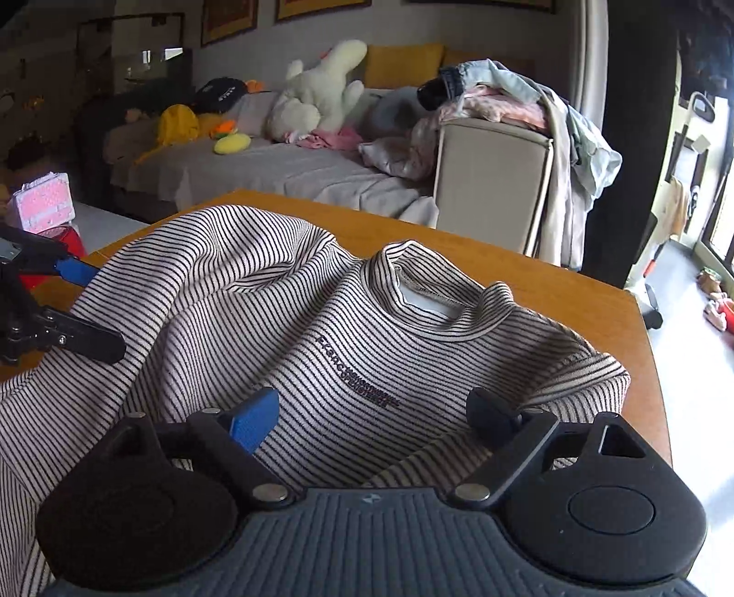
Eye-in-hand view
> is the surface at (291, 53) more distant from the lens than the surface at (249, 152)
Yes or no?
Yes
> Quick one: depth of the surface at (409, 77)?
1253 mm
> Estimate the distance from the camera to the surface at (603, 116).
759 mm
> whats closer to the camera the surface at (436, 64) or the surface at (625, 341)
The surface at (625, 341)
